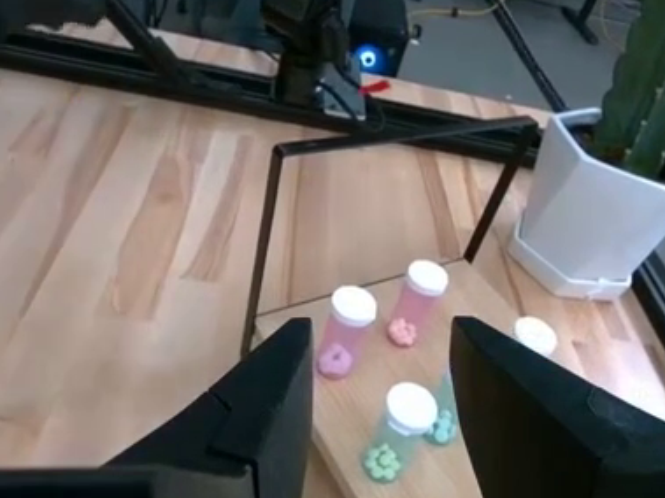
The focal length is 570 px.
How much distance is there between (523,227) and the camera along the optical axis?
554 mm

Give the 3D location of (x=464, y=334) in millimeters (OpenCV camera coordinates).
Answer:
(23, 15, 101)

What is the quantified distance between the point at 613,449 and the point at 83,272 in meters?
0.44

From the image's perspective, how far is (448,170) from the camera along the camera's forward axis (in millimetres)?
673

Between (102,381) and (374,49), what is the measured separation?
178.6 centimetres

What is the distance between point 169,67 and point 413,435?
0.52 meters

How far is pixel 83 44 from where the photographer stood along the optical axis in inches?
26.74

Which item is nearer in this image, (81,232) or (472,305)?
(472,305)

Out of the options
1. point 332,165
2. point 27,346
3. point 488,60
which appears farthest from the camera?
point 488,60

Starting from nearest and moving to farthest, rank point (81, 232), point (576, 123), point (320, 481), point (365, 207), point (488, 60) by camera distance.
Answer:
point (320, 481) < point (81, 232) < point (576, 123) < point (365, 207) < point (488, 60)

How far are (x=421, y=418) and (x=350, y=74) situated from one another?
0.47m

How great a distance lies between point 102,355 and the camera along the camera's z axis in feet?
1.28

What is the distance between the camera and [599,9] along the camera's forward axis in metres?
4.25

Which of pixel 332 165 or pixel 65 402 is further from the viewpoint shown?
pixel 332 165

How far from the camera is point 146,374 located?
38.5cm

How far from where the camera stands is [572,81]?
3.28 m

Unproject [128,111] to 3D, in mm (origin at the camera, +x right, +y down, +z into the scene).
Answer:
(-223, -151, 625)

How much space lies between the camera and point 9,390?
1.166 ft

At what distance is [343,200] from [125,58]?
1.059 feet

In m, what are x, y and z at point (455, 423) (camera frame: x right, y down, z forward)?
(0.075, 0.106, 0.345)

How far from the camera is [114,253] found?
462 millimetres

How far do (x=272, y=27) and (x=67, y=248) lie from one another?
0.32 m

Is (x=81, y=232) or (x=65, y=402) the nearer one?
(x=65, y=402)
